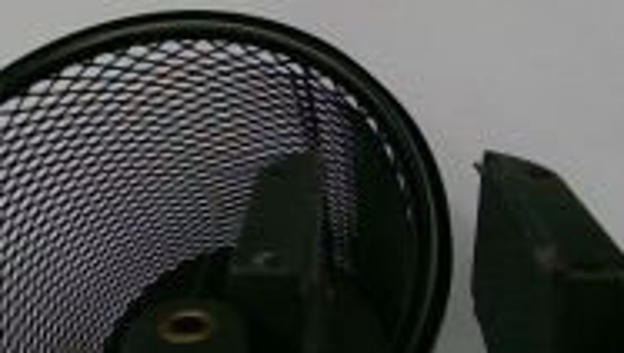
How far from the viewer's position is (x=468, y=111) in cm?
23.3

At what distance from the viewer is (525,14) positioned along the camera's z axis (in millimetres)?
251

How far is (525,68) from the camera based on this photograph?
0.787 ft

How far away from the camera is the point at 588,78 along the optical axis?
0.236 metres

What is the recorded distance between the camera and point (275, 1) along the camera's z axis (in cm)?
26.3

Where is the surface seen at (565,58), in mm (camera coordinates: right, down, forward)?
(85, -40, 241)

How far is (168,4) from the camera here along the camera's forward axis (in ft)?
0.874

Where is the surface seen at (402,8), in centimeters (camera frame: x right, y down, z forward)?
(3.2, -6.0, 25.7)

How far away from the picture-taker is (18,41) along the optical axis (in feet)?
0.861

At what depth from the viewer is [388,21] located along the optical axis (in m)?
0.254

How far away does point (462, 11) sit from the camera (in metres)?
0.254

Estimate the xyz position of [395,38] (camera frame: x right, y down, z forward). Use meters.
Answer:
(0.029, -0.048, 0.250)
